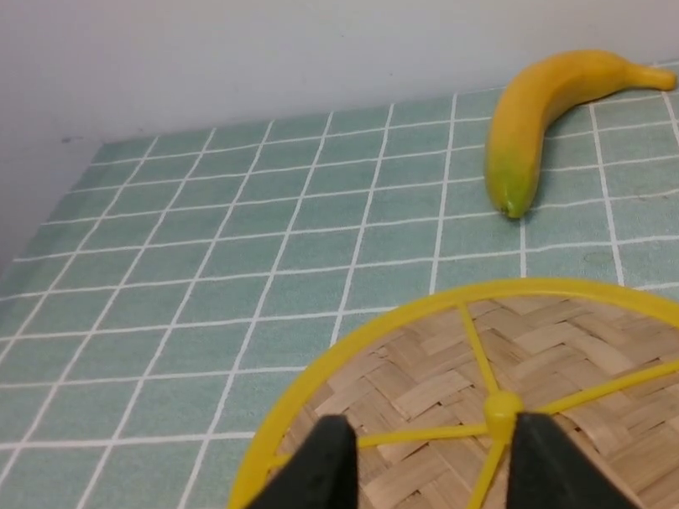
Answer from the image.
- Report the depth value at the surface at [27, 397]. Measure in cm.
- 40.7 cm
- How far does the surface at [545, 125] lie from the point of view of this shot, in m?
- 0.460 m
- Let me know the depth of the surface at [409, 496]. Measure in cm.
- 27.0 cm
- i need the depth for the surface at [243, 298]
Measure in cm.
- 42.8 cm
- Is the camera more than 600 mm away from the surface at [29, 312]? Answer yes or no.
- No
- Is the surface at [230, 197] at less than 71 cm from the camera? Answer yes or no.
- Yes
